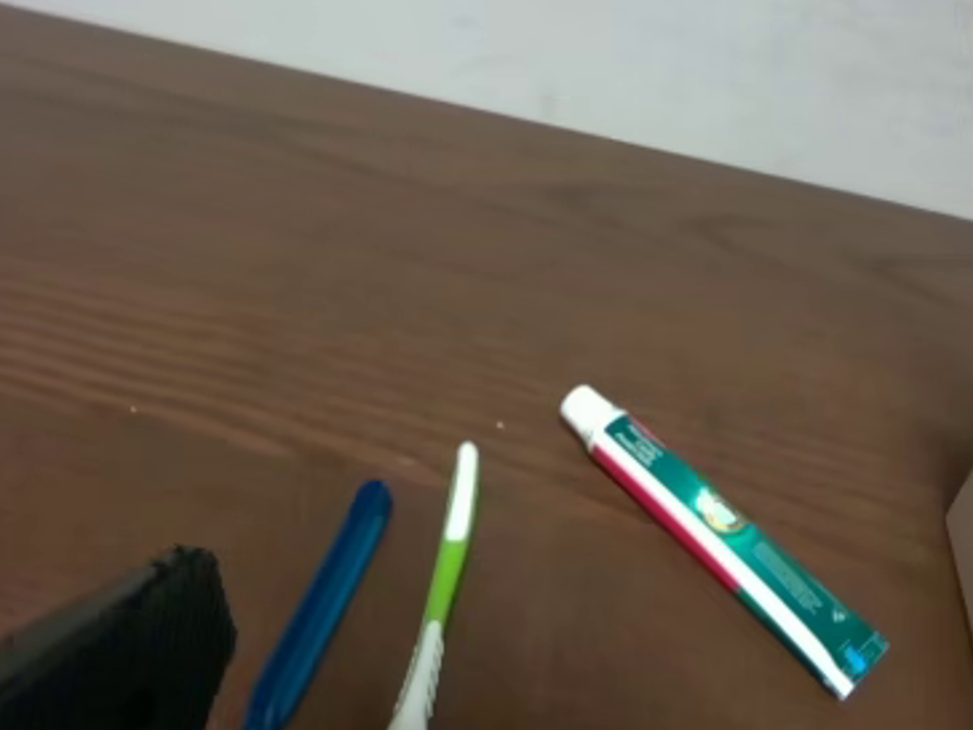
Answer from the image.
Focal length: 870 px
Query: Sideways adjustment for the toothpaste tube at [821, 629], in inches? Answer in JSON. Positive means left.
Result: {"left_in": -2.7}
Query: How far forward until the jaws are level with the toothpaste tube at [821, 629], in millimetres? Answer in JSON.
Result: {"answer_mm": 136}
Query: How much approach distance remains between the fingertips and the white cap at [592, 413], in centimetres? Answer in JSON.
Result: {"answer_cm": 21.2}
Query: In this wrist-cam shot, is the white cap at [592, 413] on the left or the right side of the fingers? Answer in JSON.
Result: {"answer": "left"}
